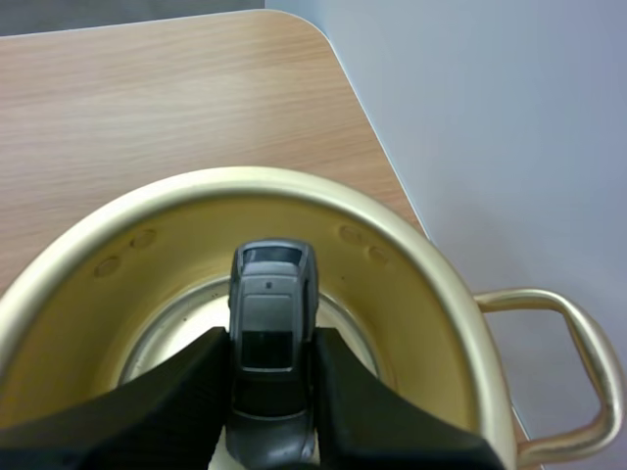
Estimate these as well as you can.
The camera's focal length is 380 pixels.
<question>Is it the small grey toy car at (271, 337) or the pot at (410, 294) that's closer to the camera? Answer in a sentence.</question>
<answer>Looking at the small grey toy car at (271, 337) and the pot at (410, 294), the camera sits closer to the small grey toy car.</answer>
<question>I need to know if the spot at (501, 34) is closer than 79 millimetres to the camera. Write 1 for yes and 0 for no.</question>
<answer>0</answer>
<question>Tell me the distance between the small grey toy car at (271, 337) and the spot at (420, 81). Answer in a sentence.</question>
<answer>Taking depth into account, the small grey toy car at (271, 337) and the spot at (420, 81) are 150 millimetres apart.</answer>
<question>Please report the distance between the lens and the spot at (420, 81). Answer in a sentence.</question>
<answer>The camera's distance to the spot at (420, 81) comes out to 189 millimetres.</answer>
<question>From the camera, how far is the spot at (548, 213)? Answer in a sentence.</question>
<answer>As far as I can tell, the spot at (548, 213) is 139 millimetres from the camera.</answer>
